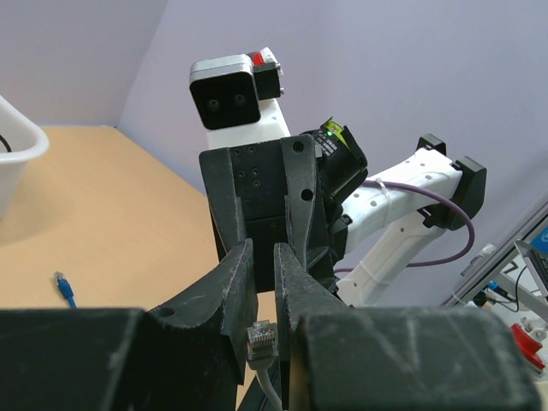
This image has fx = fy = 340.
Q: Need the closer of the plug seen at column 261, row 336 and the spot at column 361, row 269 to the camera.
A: That's the plug seen at column 261, row 336.
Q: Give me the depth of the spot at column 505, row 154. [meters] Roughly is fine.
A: Looks like 0.74 m.
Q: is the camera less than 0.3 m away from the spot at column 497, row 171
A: no
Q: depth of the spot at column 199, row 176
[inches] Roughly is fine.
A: 38 in, roughly.
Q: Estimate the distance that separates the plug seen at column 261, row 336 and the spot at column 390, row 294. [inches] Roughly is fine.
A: Close to 34 in.
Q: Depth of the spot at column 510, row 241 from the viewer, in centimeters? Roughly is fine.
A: The spot at column 510, row 241 sits about 74 cm away.
